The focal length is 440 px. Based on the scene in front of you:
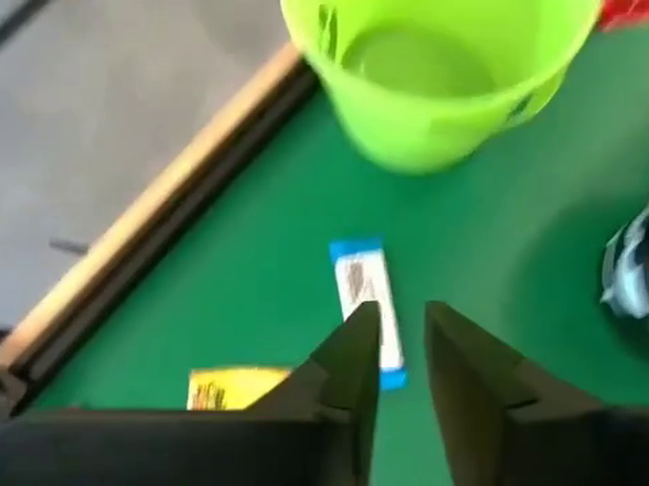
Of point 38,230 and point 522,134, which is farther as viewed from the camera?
point 38,230

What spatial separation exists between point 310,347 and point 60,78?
1463 mm

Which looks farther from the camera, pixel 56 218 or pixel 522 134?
pixel 56 218

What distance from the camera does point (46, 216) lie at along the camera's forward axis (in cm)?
130.0

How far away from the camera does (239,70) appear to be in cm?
130.2

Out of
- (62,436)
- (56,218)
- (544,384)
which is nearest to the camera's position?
(62,436)

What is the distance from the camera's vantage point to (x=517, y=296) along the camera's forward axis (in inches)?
10.51

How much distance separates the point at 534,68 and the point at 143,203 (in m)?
0.258

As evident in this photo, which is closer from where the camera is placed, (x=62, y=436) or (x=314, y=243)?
(x=62, y=436)

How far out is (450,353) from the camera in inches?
3.11

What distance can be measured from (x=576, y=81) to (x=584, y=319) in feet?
0.542

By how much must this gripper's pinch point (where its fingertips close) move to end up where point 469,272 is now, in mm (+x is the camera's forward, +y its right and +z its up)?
(166, 73, 1)

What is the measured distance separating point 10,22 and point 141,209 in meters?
1.577

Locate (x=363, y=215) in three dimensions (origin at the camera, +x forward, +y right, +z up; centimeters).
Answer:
(29.2, 2.6, 1.8)

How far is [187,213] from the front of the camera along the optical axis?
0.964 feet

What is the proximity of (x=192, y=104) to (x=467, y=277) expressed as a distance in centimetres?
120.3

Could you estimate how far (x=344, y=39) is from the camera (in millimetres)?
285

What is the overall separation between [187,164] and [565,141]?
256 mm

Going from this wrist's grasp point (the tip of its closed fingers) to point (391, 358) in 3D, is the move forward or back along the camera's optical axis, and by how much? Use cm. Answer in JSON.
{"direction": "forward", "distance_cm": 15.7}

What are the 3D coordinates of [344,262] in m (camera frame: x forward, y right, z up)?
(0.282, 0.013, -0.013)

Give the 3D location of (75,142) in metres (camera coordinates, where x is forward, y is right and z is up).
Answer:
(1.333, -0.716, 0.291)

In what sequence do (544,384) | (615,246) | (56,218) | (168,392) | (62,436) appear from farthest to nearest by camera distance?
(56,218) > (168,392) > (615,246) > (544,384) > (62,436)

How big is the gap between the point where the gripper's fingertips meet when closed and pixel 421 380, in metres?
0.174

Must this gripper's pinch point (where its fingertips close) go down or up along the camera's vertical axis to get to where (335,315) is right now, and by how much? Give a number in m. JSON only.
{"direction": "down", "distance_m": 0.026}

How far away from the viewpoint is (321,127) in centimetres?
30.9

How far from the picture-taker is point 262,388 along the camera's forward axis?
0.887 ft

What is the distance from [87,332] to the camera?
292mm
